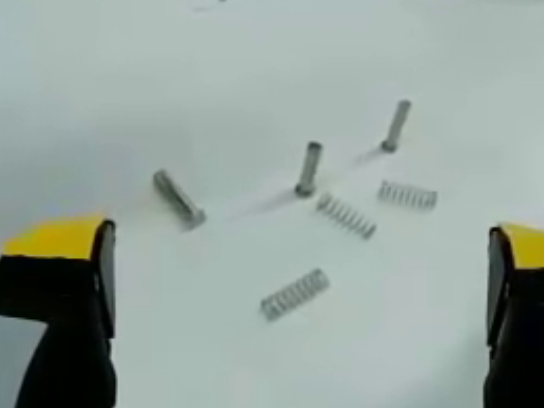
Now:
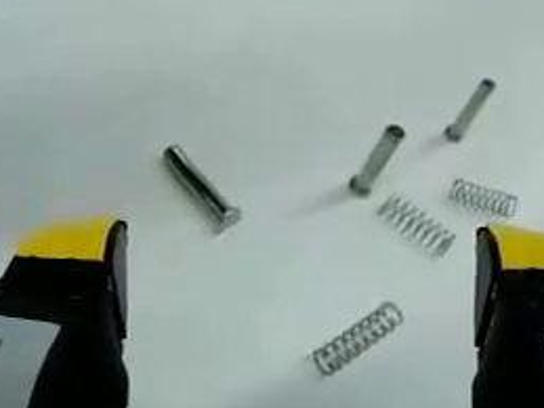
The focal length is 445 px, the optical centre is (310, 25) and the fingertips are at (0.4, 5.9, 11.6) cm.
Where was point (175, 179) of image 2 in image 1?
[161, 195]
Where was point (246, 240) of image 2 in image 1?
[212, 235]
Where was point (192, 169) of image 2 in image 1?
[173, 186]
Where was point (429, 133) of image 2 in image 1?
[368, 147]
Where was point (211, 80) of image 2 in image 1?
[191, 122]
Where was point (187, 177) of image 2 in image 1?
[170, 193]
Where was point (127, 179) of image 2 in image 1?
[123, 197]
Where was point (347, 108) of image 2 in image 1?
[299, 133]
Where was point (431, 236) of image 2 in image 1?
[360, 224]
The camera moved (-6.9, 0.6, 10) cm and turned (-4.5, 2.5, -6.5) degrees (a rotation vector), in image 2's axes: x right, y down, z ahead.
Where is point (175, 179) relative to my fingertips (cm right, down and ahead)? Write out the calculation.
Match in image 1: (161, 195)
Lens distortion: too large to triangulate
Estimated depth: about 24.3 cm
Right of the camera: about -8.0 cm
Down from the camera: about 9.0 cm
Offset = (right, down, depth) - fingertips = (-8.0, 9.0, 24.3) - (0.4, 5.9, 11.6) = (-8.4, 3.1, 12.7) cm
Between the fingers? no
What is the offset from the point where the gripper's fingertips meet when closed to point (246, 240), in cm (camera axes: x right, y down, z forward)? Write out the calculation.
Match in image 1: (212, 235)
Lens distortion: too large to triangulate
Estimated depth: about 22.4 cm
Right of the camera: about -3.5 cm
Down from the camera: about 11.9 cm
Offset = (right, down, depth) - fingertips = (-3.5, 11.9, 22.4) - (0.4, 5.9, 11.6) = (-3.9, 6.0, 10.8) cm
Between the fingers? no
